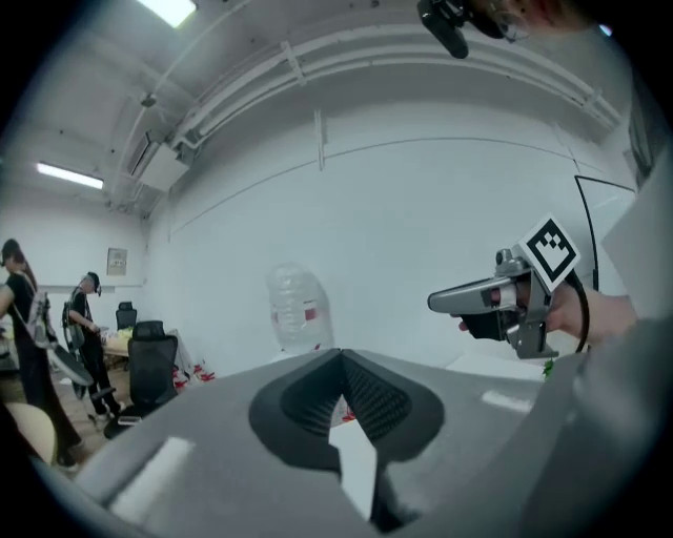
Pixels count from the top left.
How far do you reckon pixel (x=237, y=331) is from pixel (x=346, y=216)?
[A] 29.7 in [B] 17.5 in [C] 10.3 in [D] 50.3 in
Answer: D
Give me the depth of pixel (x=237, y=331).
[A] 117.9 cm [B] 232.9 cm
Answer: A
